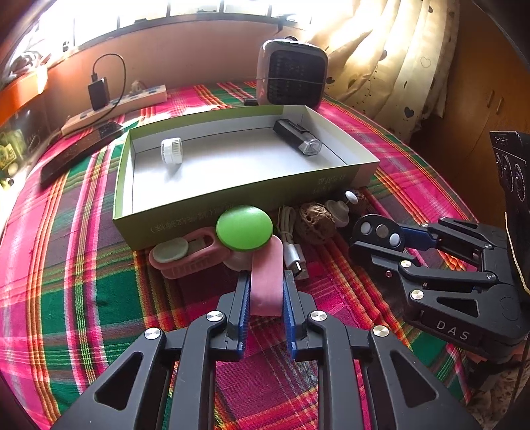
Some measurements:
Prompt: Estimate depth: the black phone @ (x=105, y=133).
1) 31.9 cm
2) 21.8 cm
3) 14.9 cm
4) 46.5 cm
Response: 2

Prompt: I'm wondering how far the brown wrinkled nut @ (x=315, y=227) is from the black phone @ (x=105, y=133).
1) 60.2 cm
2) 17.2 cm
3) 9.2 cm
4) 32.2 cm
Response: 4

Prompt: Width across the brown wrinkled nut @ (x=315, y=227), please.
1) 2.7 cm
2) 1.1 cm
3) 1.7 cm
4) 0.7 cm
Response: 1

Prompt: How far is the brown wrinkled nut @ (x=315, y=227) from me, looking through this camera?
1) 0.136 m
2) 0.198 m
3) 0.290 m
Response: 1

